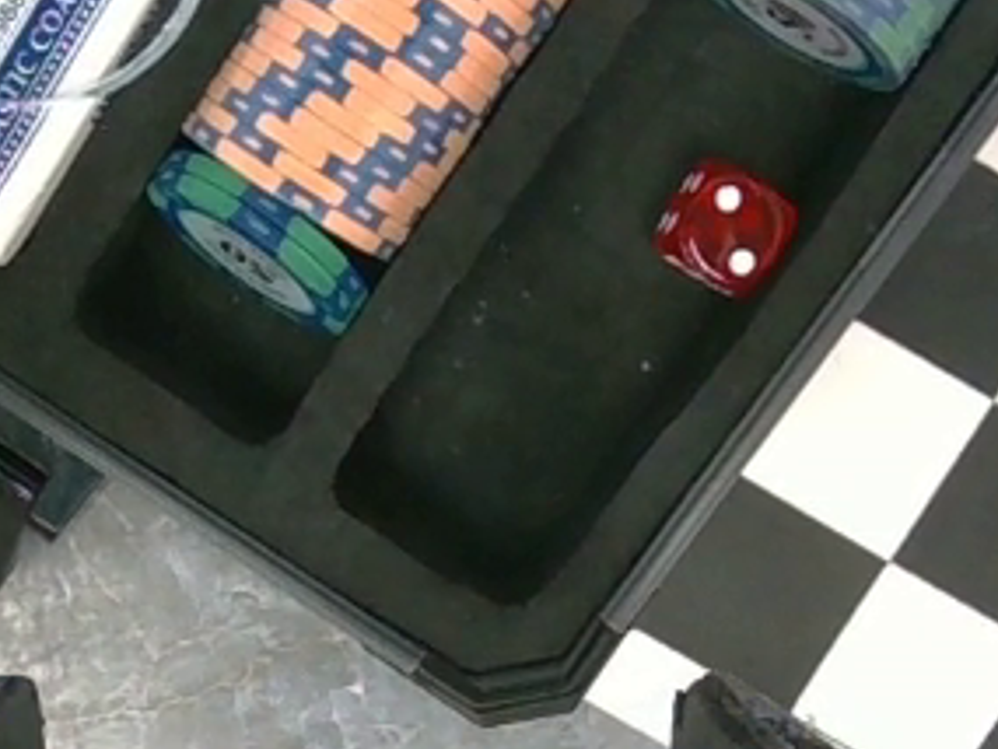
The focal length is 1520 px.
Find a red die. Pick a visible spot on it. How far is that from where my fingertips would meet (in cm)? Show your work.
Where the fingertips would meet: at (354, 704), depth ≈ 15.0 cm
Red die: at (723, 232), depth ≈ 25.0 cm
Forward = object depth - fingertip depth = 25.0 - 15.0 = 10.0 cm
Right of the fingertips ≈ 6.0 cm
Down from the fingertips ≈ -6.6 cm
Straight-line distance = √(forward² + right² + down²) = √(10.0² + 6.0² + (-6.6)²) = 13.4 cm
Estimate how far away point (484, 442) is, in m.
0.276
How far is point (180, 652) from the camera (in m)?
0.318
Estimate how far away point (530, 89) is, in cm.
24.0
